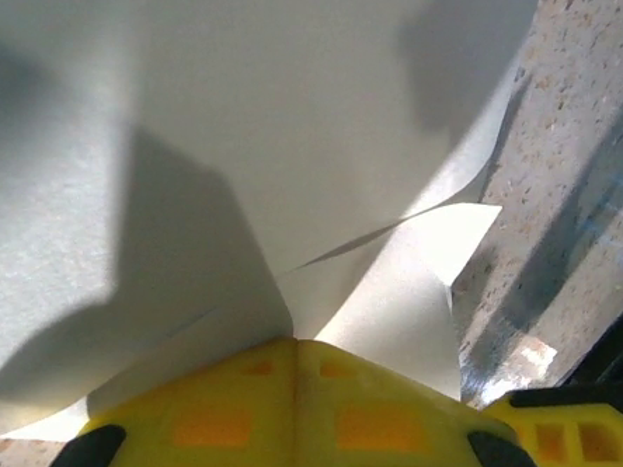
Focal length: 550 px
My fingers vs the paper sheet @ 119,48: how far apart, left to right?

left by 1.6 cm

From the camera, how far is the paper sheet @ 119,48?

about 5.1 cm

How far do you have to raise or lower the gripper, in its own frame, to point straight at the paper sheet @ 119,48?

up by 6.0 cm

